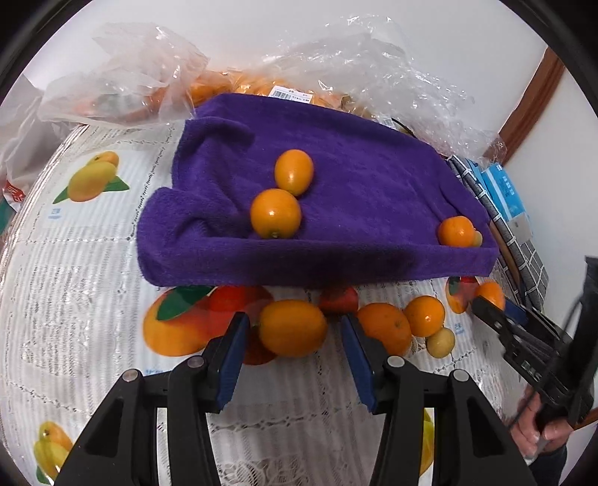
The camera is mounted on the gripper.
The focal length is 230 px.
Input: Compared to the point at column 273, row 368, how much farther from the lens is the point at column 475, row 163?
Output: 0.220 metres
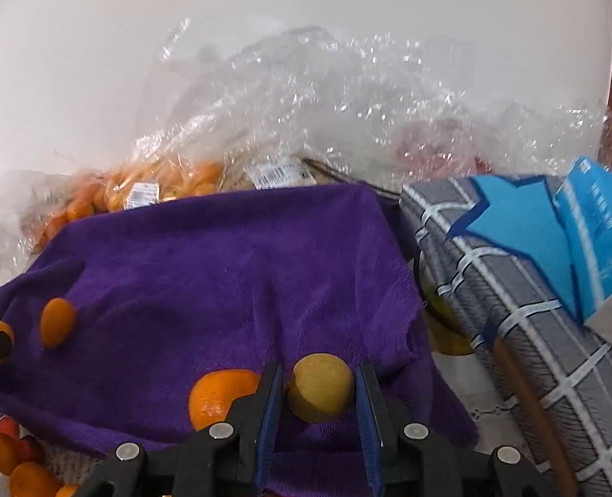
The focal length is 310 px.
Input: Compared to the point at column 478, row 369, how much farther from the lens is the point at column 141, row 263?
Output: 0.100 metres
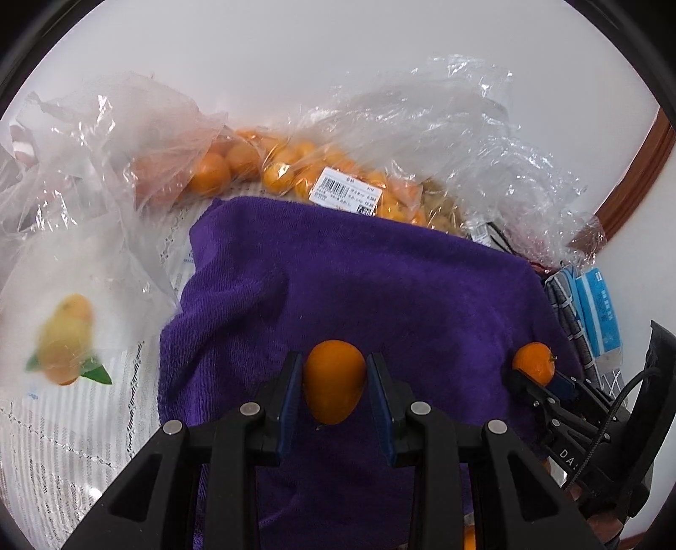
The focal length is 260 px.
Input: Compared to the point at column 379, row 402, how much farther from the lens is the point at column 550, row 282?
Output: 0.156 metres
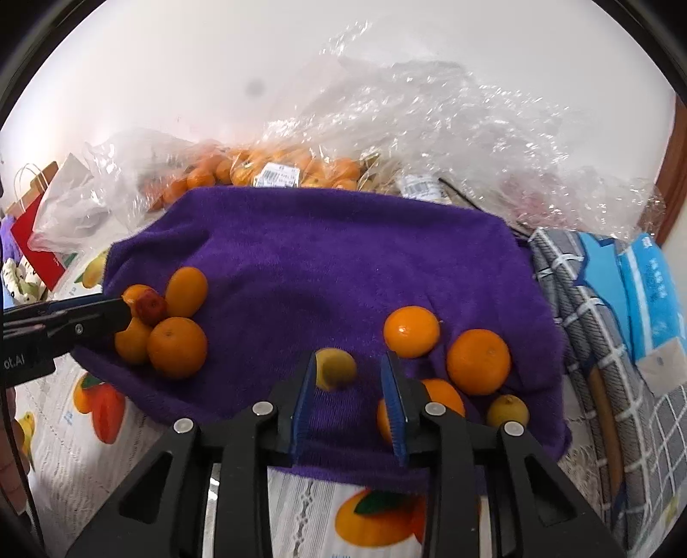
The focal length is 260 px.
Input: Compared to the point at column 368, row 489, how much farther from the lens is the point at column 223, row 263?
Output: 0.098 metres
